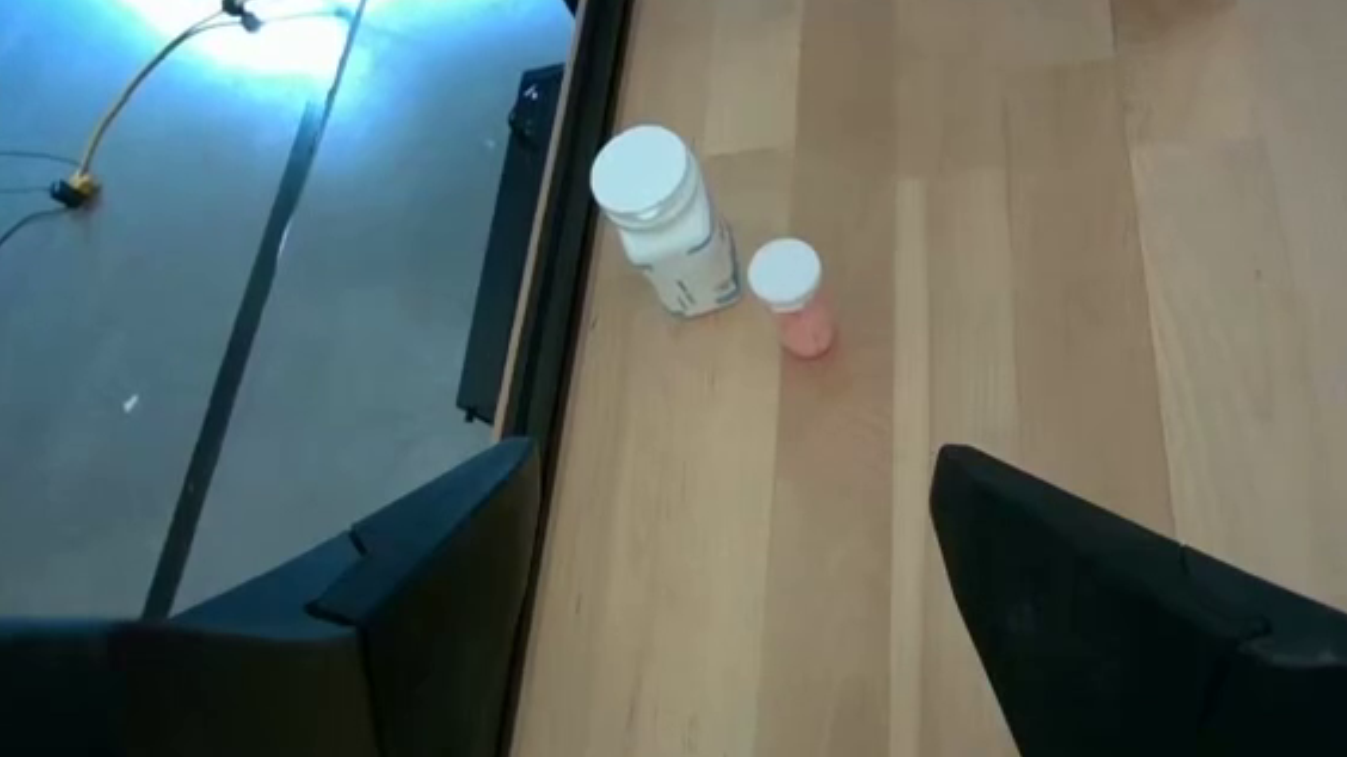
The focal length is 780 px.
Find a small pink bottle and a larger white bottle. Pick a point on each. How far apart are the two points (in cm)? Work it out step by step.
Small pink bottle: at (789, 297), depth ≈ 27.7 cm
Larger white bottle: at (662, 218), depth ≈ 29.0 cm
Gap across the image ≈ 5.5 cm
Depth gap = 29.0 − 27.7 = 1.3 cm
Distance = √(gap across the image² + depth gap²) = √(5.5² + 1.3²) = 5.7 cm
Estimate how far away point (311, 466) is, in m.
1.45
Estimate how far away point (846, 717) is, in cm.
27.4
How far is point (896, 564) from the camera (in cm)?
28.8
